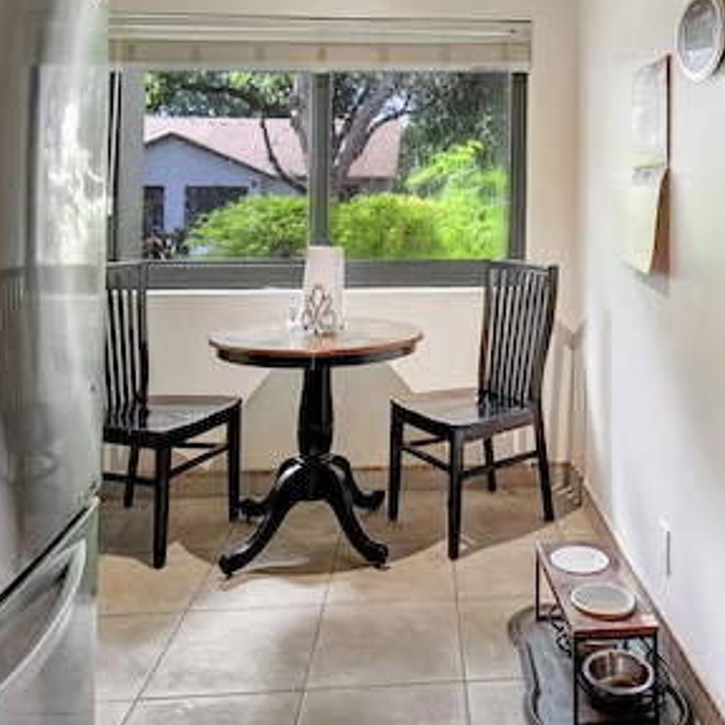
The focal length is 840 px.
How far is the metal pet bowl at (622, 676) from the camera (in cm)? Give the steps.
Opposite edges: (580, 680), (656, 680)
Real span ≈ 18.1 cm
Span in the image = 656 - 580 = 76 px
Distance = focal length × real span / span in the image = 840 × 18.1 / 76 = 200.1 cm
